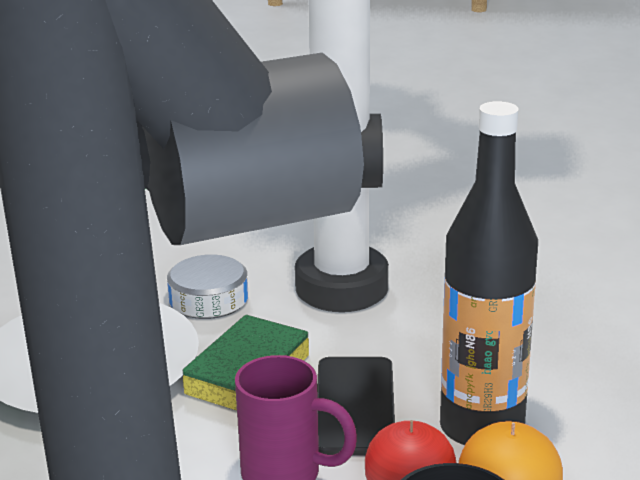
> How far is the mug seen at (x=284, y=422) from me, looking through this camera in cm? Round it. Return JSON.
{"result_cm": 97}
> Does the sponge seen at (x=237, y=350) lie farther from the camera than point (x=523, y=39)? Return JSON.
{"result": false}
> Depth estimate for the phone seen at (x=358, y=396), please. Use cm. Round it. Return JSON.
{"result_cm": 111}
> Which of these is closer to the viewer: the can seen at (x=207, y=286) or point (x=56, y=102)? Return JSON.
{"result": "point (x=56, y=102)"}
